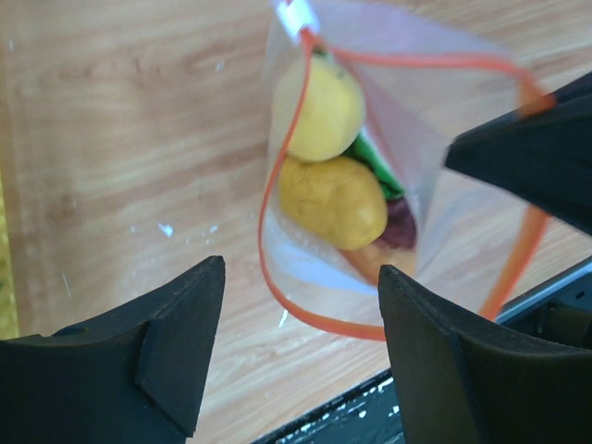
Does the width of the round yellow fruit seen at (334, 198) exceed 10 cm? True or false? false
How far from the camera would you say the round yellow fruit seen at (334, 198) is? Round it. That's 23 cm.
